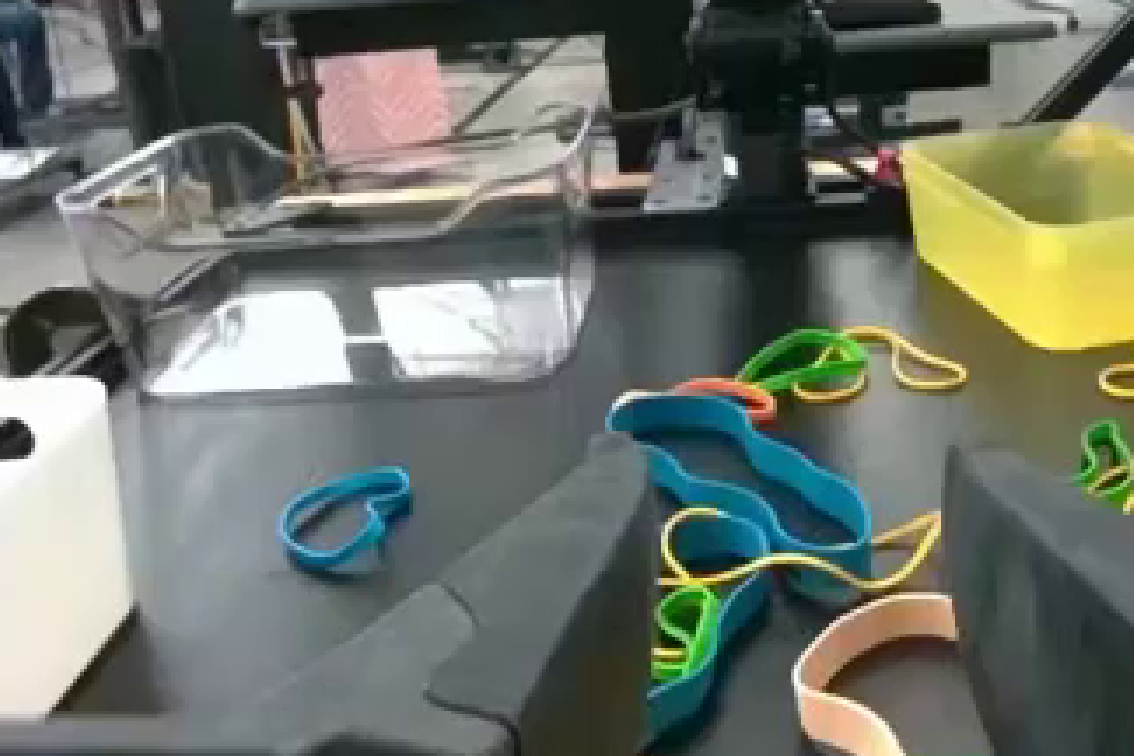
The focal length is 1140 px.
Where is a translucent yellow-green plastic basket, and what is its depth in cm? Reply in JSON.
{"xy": [1090, 264], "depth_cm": 52.7}
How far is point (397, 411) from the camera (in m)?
0.542
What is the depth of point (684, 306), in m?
0.638
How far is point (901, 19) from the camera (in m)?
1.119
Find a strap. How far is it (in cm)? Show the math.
Position in the image: (383, 484)
Endpoints: (285, 549), (411, 486)
Size in pixels = √((411 − 285)² + (549 − 486)²) = 141 px
Actual size ≈ 5.3 cm
Depth = focal length × actual size / size in pixels = 1140 × 5.3 / 141 = 42.9 cm
